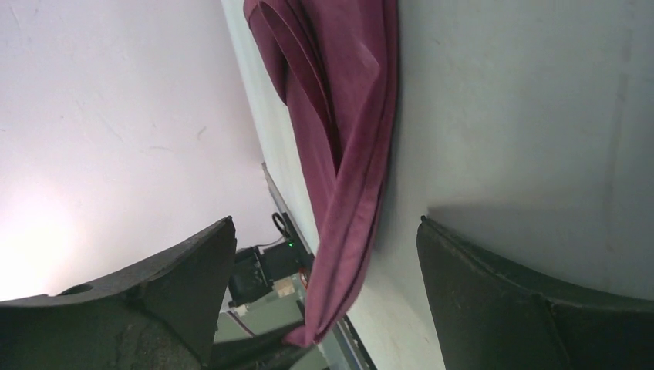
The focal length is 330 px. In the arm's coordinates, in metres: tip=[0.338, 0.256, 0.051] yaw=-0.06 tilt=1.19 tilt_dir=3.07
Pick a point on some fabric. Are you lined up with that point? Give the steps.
Fabric: pixel (325, 40)
Spot straight below the gripper: (405, 196)
Error right in the image ~ -0.069 m
Error up in the image ~ 0.047 m
Image right, in the arm's axes = (cos(yaw), sin(yaw)) = (cos(-0.06), sin(-0.06)) = (0.998, -0.060)
Image up, in the arm's axes = (-sin(yaw), cos(yaw)) = (0.060, 0.998)
Move = error right * image right + error up * image up = -0.069 * (0.998, -0.060) + 0.047 * (0.060, 0.998) = (-0.066, 0.051) m
New position = tip + move = (0.338, 0.256) + (-0.066, 0.051) = (0.272, 0.307) m
Distance to move = sqrt((-0.066)**2 + 0.051**2) = 0.083 m
Lined up (within 0.02 m)? 0.083 >= 0.02, so no
